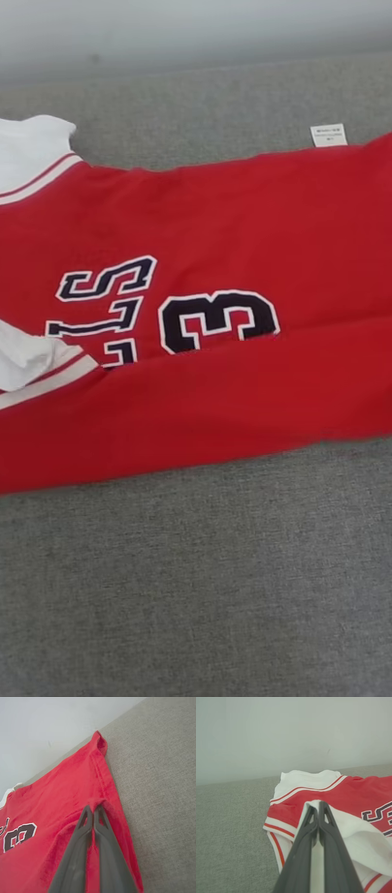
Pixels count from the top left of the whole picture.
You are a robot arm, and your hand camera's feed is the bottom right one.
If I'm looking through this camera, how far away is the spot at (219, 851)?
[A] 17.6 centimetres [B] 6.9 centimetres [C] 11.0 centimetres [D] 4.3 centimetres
[A] 17.6 centimetres
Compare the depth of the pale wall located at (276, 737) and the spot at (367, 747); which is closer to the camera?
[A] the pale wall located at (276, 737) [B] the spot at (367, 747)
[A] the pale wall located at (276, 737)
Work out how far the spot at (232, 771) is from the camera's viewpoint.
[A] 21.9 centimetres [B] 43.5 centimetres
[B] 43.5 centimetres
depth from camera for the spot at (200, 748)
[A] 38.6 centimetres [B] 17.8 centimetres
[A] 38.6 centimetres
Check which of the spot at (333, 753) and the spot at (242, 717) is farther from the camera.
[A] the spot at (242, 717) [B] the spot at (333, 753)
[B] the spot at (333, 753)
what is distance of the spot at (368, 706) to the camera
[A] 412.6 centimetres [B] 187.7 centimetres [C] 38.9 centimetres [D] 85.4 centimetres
[C] 38.9 centimetres
